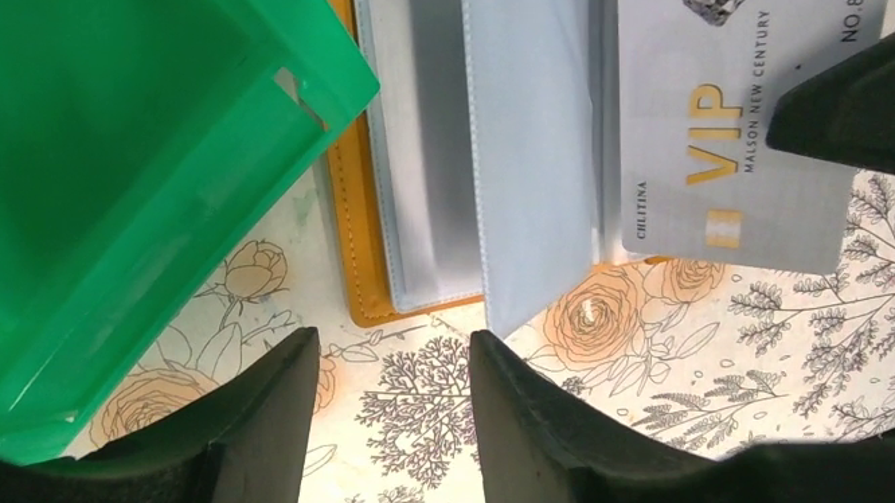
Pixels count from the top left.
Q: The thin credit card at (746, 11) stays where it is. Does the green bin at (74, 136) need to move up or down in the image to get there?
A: Up.
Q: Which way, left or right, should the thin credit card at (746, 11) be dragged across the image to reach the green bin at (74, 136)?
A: Left.
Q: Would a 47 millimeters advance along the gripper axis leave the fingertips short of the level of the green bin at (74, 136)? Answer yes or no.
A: No.
